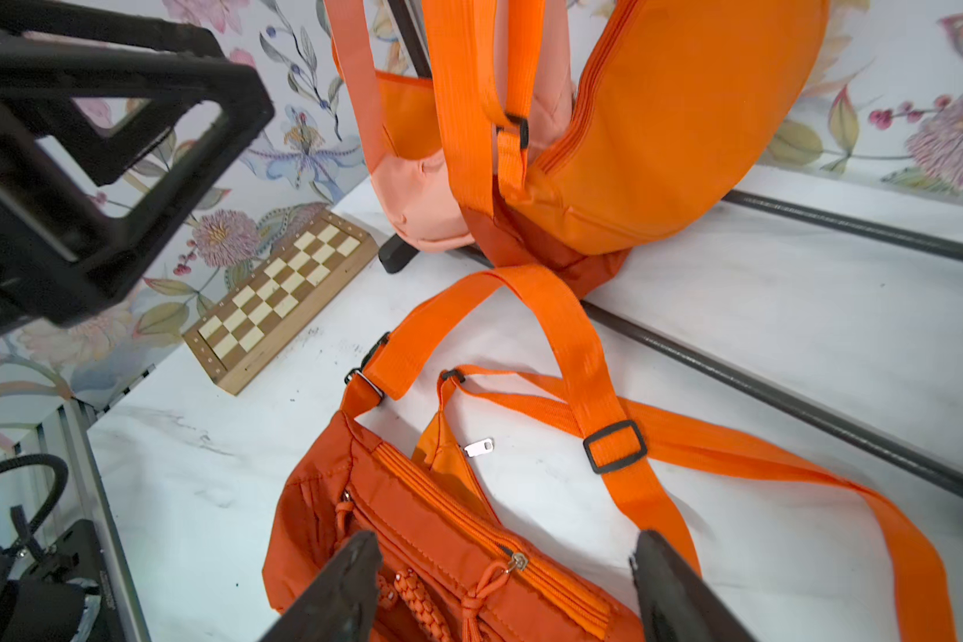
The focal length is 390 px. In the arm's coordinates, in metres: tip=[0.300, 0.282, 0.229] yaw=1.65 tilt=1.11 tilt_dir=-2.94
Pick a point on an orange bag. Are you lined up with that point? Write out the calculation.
Orange bag: at (491, 622)
Going straight down, the gripper lands at: (578, 608)
Gap right in the image: about -0.058 m
Gap up in the image: about -0.006 m
Image right, in the arm's axes = (cos(yaw), sin(yaw)) = (cos(1.65), sin(1.65)) = (-0.079, 0.997)
Image up, in the arm's axes = (-sin(yaw), cos(yaw)) = (-0.997, -0.079)
Move = gap right * image right + gap up * image up = -0.058 * (-0.079, 0.997) + (-0.006) * (-0.997, -0.079) = (0.011, -0.057) m
New position = tip + move = (0.300, 0.282) + (0.011, -0.057) = (0.311, 0.225) m
Distance to move = sqrt(0.011^2 + (-0.057)^2) = 0.058 m
Lined up (within 0.02 m)? 0.058 >= 0.02, so no
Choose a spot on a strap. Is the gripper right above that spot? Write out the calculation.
Strap: at (689, 443)
Going straight down, the gripper lands at: (578, 608)
Gap right in the image: about 0.092 m
Gap up in the image: about 0.098 m
Image right, in the arm's axes = (cos(yaw), sin(yaw)) = (cos(1.65), sin(1.65)) = (-0.079, 0.997)
Image up, in the arm's axes = (-sin(yaw), cos(yaw)) = (-0.997, -0.079)
Move = gap right * image right + gap up * image up = 0.092 * (-0.079, 0.997) + 0.098 * (-0.997, -0.079) = (-0.105, 0.084) m
New position = tip + move = (0.300, 0.282) + (-0.105, 0.084) = (0.195, 0.366) m
Distance to move = sqrt((-0.105)^2 + 0.084^2) = 0.134 m
Lined up (within 0.02 m)? 0.134 >= 0.02, so no
